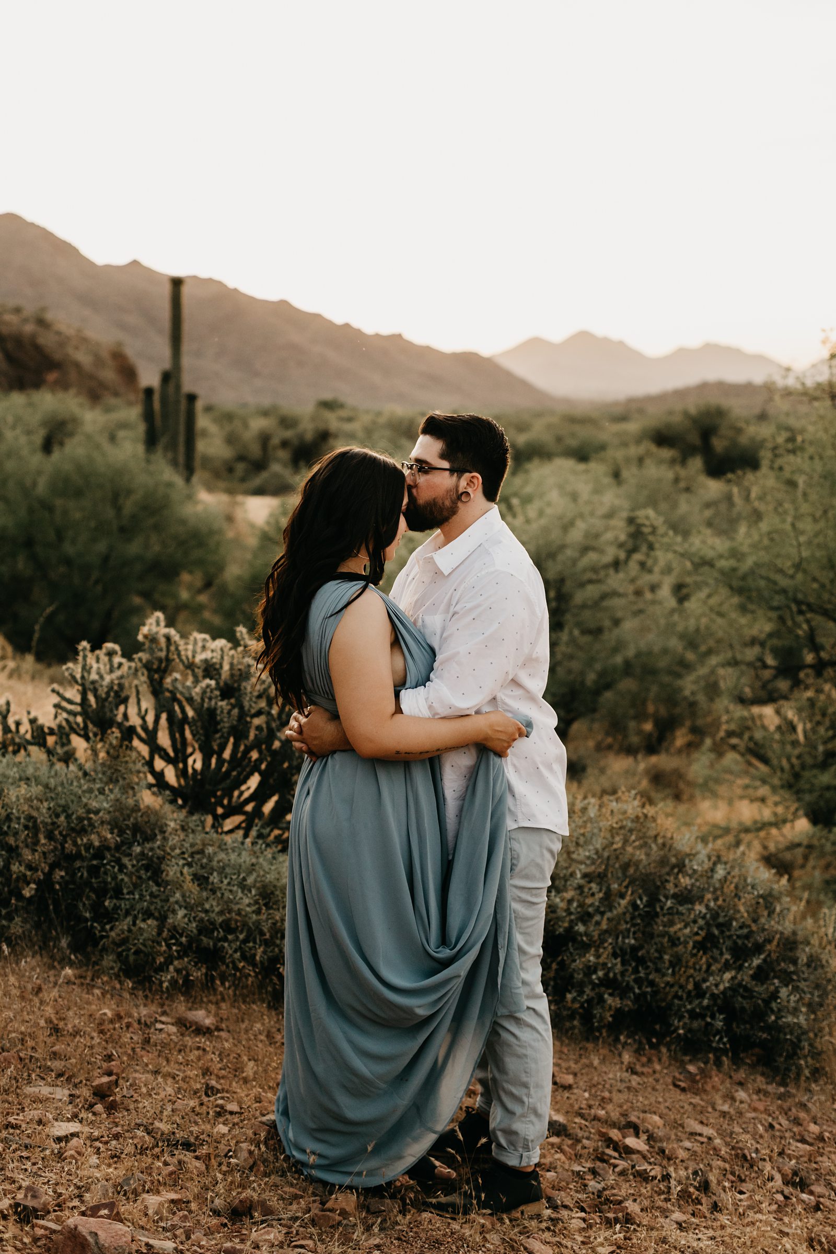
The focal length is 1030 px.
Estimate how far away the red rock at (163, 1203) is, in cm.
267.8
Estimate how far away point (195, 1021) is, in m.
3.95
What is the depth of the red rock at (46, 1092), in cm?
323.4
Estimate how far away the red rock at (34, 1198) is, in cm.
256.8
